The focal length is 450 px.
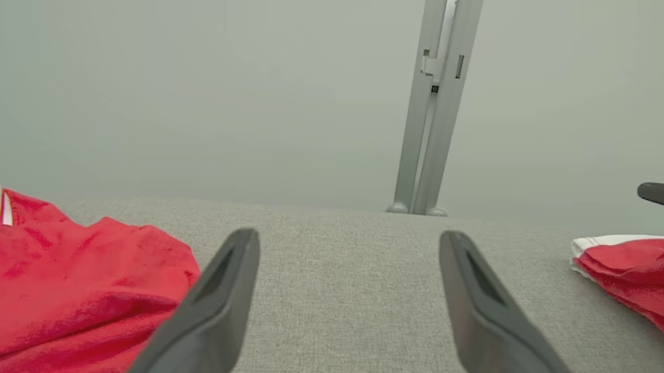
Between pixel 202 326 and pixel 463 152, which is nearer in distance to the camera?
pixel 202 326

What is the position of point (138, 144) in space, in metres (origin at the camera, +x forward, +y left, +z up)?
(0.765, 0.324, 0.071)

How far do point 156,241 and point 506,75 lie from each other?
59.8cm

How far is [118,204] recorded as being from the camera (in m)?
0.455

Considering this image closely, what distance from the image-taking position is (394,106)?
0.739 m

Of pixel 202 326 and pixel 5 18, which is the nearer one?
pixel 202 326

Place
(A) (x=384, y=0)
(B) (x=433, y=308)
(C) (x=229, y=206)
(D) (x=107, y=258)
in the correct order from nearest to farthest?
(D) (x=107, y=258), (B) (x=433, y=308), (C) (x=229, y=206), (A) (x=384, y=0)

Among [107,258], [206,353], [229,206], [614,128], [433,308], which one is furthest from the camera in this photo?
[614,128]

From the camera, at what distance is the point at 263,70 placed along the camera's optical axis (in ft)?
2.350

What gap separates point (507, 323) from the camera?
0.252 ft

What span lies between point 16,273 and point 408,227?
13.15 inches

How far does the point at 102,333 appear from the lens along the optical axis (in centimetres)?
24.5

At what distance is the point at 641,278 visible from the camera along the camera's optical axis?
32.9cm

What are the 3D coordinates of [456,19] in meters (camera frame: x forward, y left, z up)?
(0.683, -0.185, 0.247)

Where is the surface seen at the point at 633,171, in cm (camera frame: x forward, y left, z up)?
(77.7, -52.7, 2.6)

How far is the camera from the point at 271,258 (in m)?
0.374

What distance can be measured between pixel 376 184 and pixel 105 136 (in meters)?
0.465

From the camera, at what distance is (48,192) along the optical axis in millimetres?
773

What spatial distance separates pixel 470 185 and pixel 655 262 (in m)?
0.461

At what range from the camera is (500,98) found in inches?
28.66

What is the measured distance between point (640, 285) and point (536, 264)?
0.085 m

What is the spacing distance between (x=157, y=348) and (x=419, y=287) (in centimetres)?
29.9

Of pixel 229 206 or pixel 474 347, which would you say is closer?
pixel 474 347
